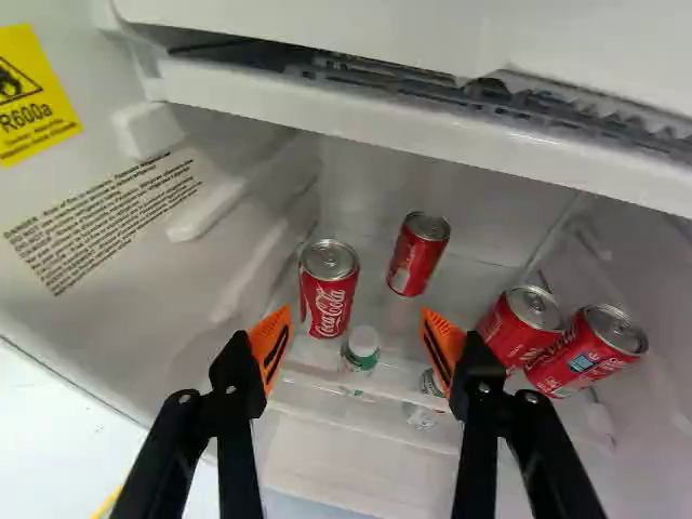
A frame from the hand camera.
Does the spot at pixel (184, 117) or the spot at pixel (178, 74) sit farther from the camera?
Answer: Looks like the spot at pixel (184, 117).
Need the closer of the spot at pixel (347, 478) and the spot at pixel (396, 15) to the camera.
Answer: the spot at pixel (396, 15)
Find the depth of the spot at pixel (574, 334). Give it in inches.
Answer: Its depth is about 9.3 inches.
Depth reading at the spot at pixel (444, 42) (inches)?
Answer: Roughly 3.0 inches from the viewpoint.
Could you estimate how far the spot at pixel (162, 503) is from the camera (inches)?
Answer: It's about 3.2 inches away.
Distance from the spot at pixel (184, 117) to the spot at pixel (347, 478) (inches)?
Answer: 23.9 inches or so.
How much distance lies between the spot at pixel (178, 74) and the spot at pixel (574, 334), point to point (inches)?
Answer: Around 13.2 inches, point to point.
